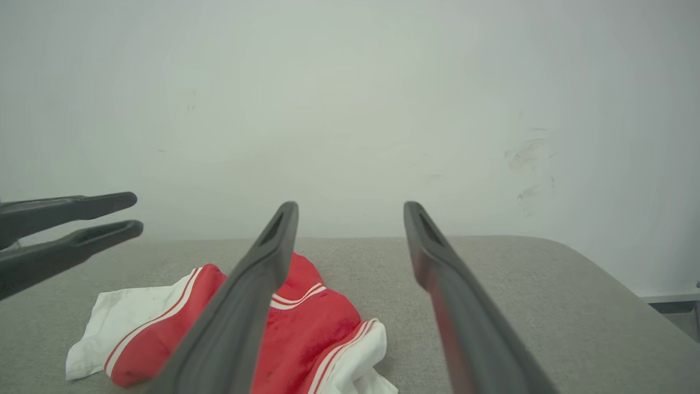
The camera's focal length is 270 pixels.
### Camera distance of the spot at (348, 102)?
571 mm

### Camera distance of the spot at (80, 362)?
250 mm

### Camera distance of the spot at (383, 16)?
515 mm

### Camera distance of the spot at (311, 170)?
626 mm

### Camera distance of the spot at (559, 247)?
448 mm

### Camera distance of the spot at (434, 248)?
82 mm

